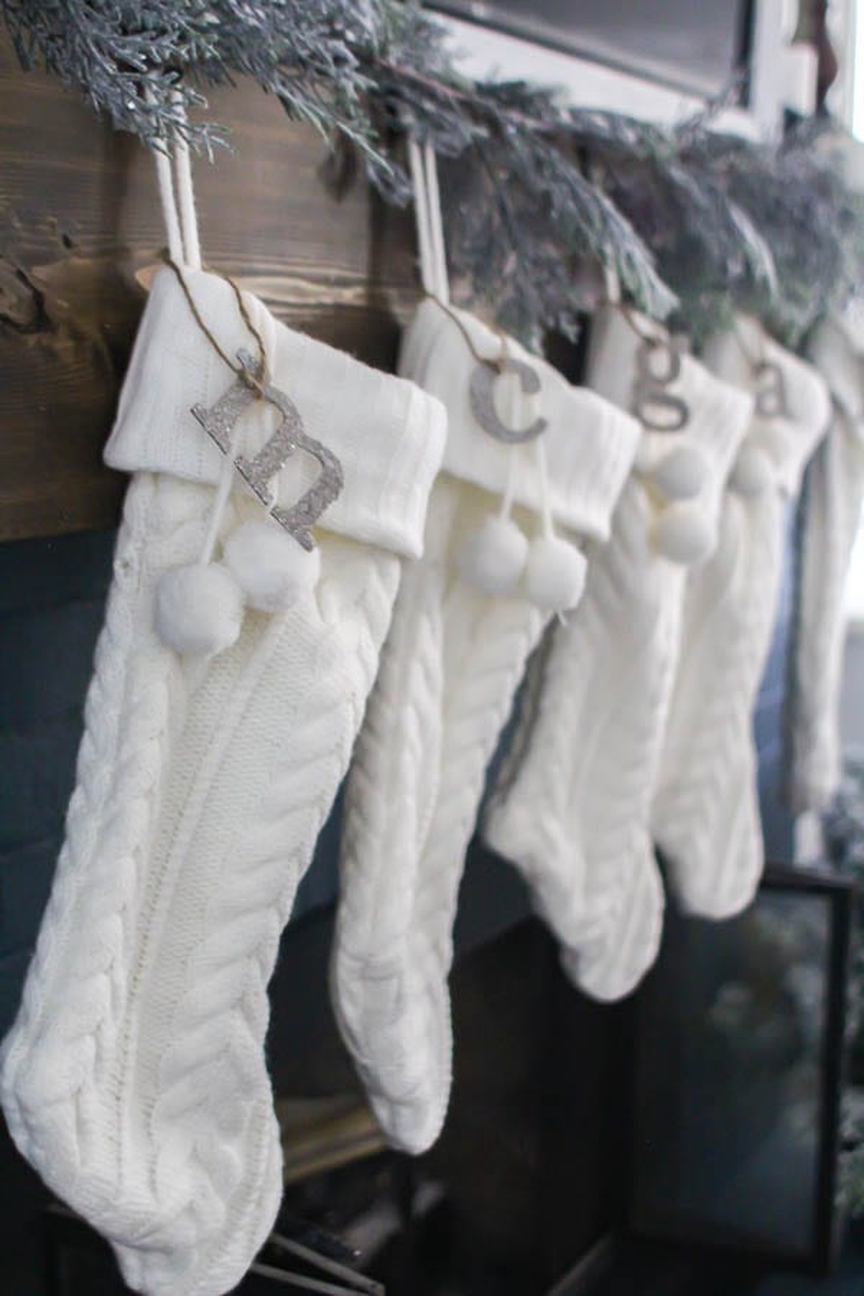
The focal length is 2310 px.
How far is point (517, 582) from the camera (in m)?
1.272
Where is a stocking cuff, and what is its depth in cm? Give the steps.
Location: (318, 390)
Edges: (134, 350), (431, 480)
Size in the image = √((431 − 134)² + (480 − 350)²) = 324 px
Physical size ≈ 15.7 cm
Depth = focal length × physical size / size in the image = 2310 × 15.7 / 324 = 111.9 cm
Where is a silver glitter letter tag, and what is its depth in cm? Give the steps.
Location: (274, 452)
Edges: (229, 388), (314, 546)
Size in the image = √((314 − 229)² + (546 − 388)²) = 179 px
Physical size ≈ 8.5 cm
Depth = focal length × physical size / size in the image = 2310 × 8.5 / 179 = 109.7 cm
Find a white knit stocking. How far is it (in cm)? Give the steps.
Location: (448, 727)
Edges: (385, 1131), (517, 347)
Size in the image = √((517 − 385)² + (1131 − 347)²) = 795 px
Physical size ≈ 44.3 cm
Depth = focal length × physical size / size in the image = 2310 × 44.3 / 795 = 128.7 cm
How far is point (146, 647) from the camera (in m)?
1.085
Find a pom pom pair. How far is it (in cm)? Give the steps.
Location: (232, 589)
Edges: (157, 632), (316, 549)
Size in the image = √((316 − 157)² + (632 − 549)²) = 179 px
Physical size ≈ 8.3 cm
Depth = focal length × physical size / size in the image = 2310 × 8.3 / 179 = 107.1 cm
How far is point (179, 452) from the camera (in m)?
1.075
